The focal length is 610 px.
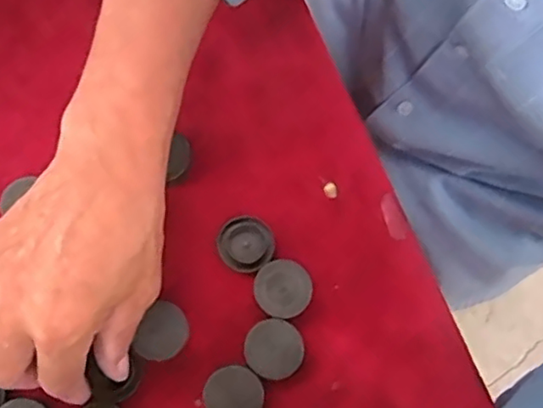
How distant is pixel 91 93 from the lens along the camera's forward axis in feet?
0.95

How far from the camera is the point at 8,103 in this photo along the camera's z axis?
375 mm

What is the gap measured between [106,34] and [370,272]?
19.9cm

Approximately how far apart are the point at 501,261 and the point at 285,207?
241 mm

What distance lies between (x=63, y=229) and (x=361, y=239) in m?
0.18

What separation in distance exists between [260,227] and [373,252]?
0.229ft

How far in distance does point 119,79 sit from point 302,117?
0.13 metres

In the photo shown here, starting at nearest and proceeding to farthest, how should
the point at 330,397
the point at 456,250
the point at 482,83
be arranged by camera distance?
the point at 330,397 < the point at 482,83 < the point at 456,250

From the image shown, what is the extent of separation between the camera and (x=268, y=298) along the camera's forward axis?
0.35 meters

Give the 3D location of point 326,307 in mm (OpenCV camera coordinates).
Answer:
(32, 61, 363)

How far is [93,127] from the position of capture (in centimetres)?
28.4

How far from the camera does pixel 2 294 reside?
0.908ft

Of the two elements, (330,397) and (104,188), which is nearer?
(104,188)

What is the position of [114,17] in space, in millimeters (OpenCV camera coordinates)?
(-78, -92, 301)

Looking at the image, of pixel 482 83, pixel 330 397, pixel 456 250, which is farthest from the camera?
pixel 456 250

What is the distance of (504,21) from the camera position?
1.121ft

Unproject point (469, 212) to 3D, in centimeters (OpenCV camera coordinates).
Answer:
(16.0, 0.7, 49.9)

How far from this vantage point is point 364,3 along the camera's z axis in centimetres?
53.5

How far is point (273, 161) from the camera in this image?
37.5 cm

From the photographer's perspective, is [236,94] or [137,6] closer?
[137,6]

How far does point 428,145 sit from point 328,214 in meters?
0.15

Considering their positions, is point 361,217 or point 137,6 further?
point 361,217

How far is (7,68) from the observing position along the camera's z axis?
1.237 ft
